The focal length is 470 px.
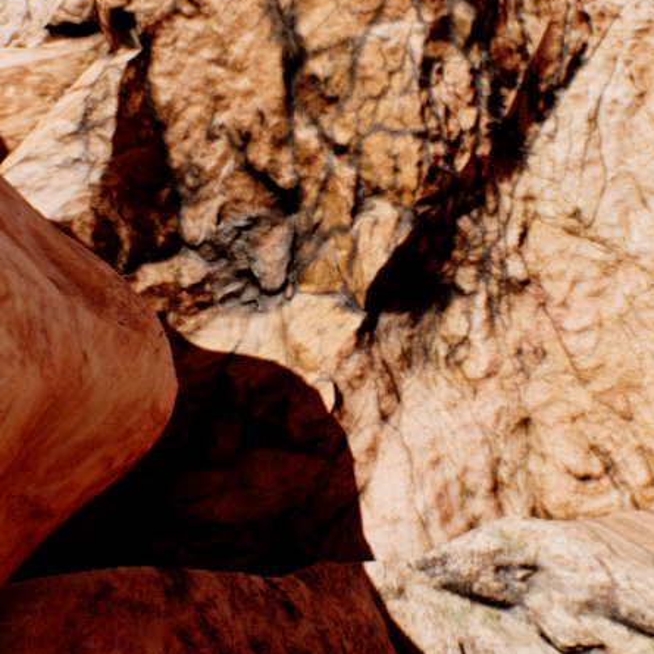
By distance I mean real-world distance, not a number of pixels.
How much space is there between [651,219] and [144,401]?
56.2ft

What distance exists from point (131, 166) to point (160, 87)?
3173 mm

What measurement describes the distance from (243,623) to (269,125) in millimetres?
13644

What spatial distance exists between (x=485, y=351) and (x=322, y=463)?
638 centimetres

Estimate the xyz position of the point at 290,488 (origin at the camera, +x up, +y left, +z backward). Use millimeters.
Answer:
(-3910, 907, -11987)

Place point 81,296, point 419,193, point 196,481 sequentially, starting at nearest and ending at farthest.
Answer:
point 81,296, point 196,481, point 419,193

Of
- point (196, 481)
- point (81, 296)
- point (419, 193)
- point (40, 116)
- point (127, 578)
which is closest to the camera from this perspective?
point (81, 296)

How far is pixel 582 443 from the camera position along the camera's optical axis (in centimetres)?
1412

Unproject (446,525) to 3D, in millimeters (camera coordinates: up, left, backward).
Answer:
(-5021, -3049, -12587)

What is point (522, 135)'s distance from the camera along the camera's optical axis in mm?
15901

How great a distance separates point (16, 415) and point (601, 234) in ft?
57.3

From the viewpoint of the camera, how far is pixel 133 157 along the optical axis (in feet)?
51.2

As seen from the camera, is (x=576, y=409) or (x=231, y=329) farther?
(x=231, y=329)

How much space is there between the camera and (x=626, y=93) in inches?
626

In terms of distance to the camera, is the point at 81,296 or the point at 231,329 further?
the point at 231,329

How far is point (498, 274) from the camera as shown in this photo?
1511cm

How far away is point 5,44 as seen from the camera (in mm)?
30722

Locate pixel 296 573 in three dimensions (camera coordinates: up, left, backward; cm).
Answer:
(-450, 57, -915)

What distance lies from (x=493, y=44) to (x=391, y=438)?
508 inches

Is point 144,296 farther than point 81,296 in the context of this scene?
Yes

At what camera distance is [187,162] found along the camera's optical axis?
54.1ft

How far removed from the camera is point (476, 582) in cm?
1070

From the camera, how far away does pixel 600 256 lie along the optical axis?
15660 millimetres
